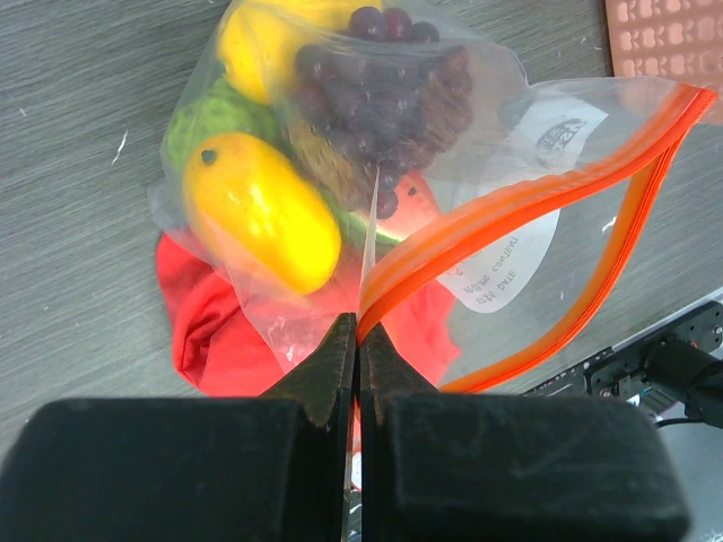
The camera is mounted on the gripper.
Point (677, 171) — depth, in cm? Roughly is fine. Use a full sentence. Relative to the camera, point (677, 171) sits at a depth of 46cm.
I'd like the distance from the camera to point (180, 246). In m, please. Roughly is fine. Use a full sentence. The z-distance from the camera to point (180, 246) is 0.32m.
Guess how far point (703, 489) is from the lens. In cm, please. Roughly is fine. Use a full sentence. Point (703, 489) is at a depth of 66cm.
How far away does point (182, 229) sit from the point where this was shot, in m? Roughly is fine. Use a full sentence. Seen from the camera, point (182, 229) lies at a depth of 0.32m.
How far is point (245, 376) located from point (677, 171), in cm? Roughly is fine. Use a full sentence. The 3D distance between point (245, 376) and point (677, 171) comes to 47cm.
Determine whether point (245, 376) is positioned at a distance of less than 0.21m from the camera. no
